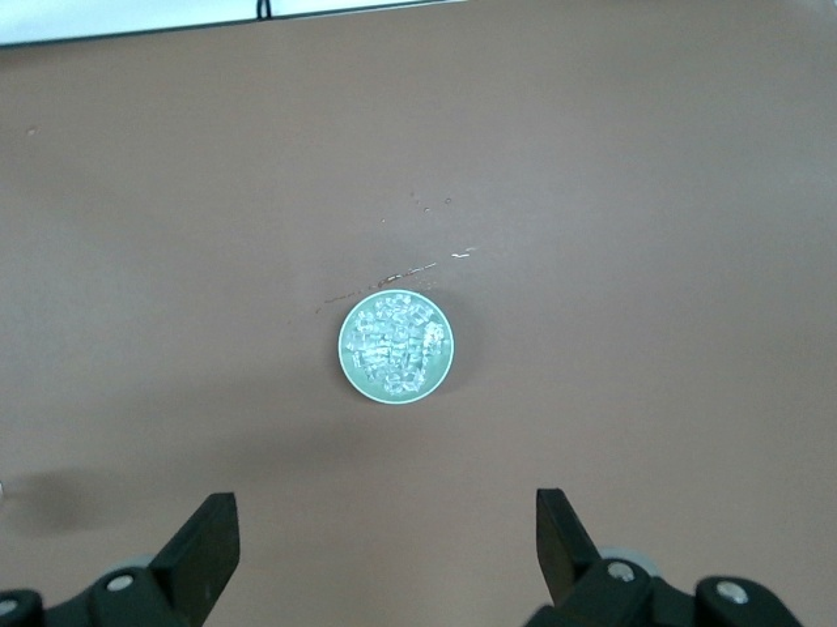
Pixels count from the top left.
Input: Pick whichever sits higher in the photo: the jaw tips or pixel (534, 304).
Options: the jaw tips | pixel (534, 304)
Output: pixel (534, 304)
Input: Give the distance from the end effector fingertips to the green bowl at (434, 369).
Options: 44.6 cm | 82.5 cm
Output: 44.6 cm
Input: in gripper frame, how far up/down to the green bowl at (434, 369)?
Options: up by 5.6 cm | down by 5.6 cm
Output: down by 5.6 cm
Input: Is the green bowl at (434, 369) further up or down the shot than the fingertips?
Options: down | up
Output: up
